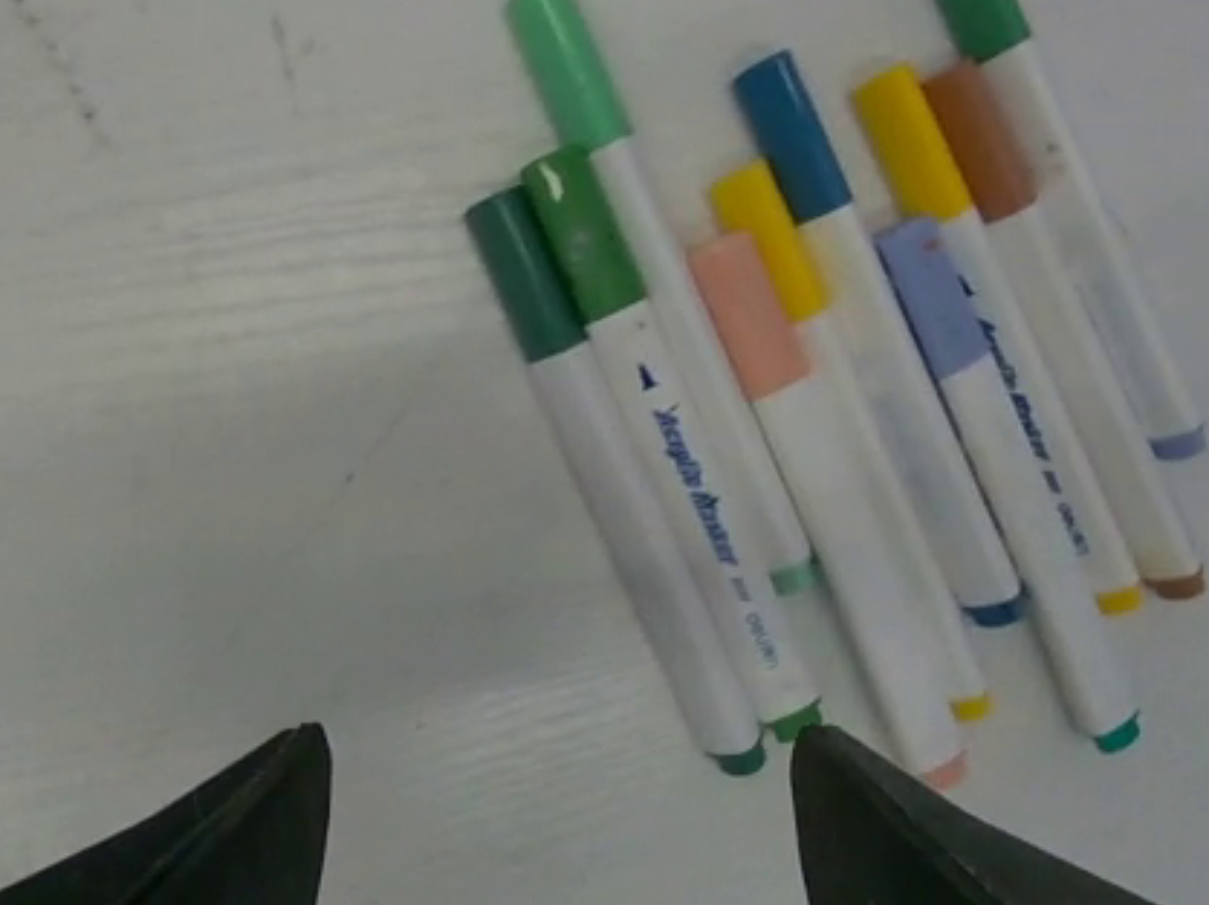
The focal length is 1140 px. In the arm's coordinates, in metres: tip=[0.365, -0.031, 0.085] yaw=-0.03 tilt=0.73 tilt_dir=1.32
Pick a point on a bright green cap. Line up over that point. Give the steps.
Bright green cap: at (559, 180)
Where the gripper would land: (486, 584)
Error right in the image ≈ 0.014 m
Error up in the image ≈ 0.076 m
Image right, in the arm's axes = (cos(yaw), sin(yaw)) = (cos(-0.03), sin(-0.03)) = (1.000, -0.030)
Image up, in the arm's axes = (-sin(yaw), cos(yaw)) = (0.030, 1.000)
Move = error right · image right + error up · image up = 0.014 · (1.000, -0.030) + 0.076 · (0.030, 1.000) = (0.016, 0.076) m
Target = tip + move = (0.365, -0.031) + (0.016, 0.076) = (0.381, 0.045) m
Length of the move = √(0.016² + 0.076²) = 0.078 m
Lined up to begin with (within 0.02 m)? 0.078 ≥ 0.02, so no
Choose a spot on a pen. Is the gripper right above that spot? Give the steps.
Pen: at (585, 238)
Where the gripper would land: (486, 584)
Error right in the image ≈ 0.018 m
Error up in the image ≈ 0.066 m
Image right, in the arm's axes = (cos(yaw), sin(yaw)) = (cos(-0.03), sin(-0.03)) = (1.000, -0.030)
Image up, in the arm's axes = (-sin(yaw), cos(yaw)) = (0.030, 1.000)
Move = error right · image right + error up · image up = 0.018 · (1.000, -0.030) + 0.066 · (0.030, 1.000) = (0.020, 0.065) m
Target = tip + move = (0.365, -0.031) + (0.020, 0.065) = (0.385, 0.034) m
Length of the move = √(0.020² + 0.065²) = 0.068 m
Lined up (within 0.02 m)? 0.068 ≥ 0.02, so no
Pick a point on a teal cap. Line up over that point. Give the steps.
Teal cap: at (501, 224)
Where the gripper would land: (486, 584)
Error right in the image ≈ 0.003 m
Error up in the image ≈ 0.068 m
Image right, in the arm's axes = (cos(yaw), sin(yaw)) = (cos(-0.03), sin(-0.03)) = (1.000, -0.030)
Image up, in the arm's axes = (-sin(yaw), cos(yaw)) = (0.030, 1.000)
Move = error right · image right + error up · image up = 0.003 · (1.000, -0.030) + 0.068 · (0.030, 1.000) = (0.005, 0.068) m
Target = tip + move = (0.365, -0.031) + (0.005, 0.068) = (0.370, 0.037) m
Length of the move = √(0.005² + 0.068²) = 0.068 m
Lined up to begin with (within 0.02 m)? 0.068 ≥ 0.02, so no
